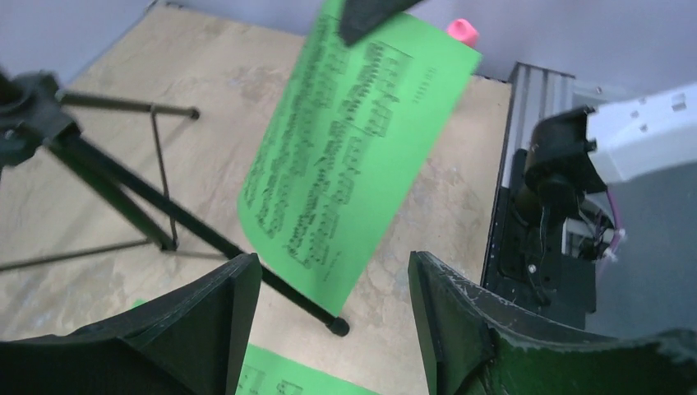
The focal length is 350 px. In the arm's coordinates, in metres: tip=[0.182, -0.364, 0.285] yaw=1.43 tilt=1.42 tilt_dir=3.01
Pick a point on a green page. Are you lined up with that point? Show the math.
Green page: at (373, 92)
Going straight down, the gripper lands at: (351, 365)
Gap right in the image ≈ 0.019 m
Gap up in the image ≈ 0.112 m
Image right, in the arm's axes = (cos(yaw), sin(yaw)) = (cos(1.43), sin(1.43)) = (0.140, 0.990)
Image up, in the arm's axes = (-sin(yaw), cos(yaw)) = (-0.990, 0.140)
Move = gap right × image right + gap up × image up = 0.019 × (0.140, 0.990) + 0.112 × (-0.990, 0.140) = (-0.108, 0.034) m
Goal = tip + move = (0.182, -0.364) + (-0.108, 0.034) = (0.074, -0.330) m
Distance to move = √((-0.108)² + 0.034²) = 0.113 m
Lined up (within 0.02 m)? 0.113 ≥ 0.02, so no
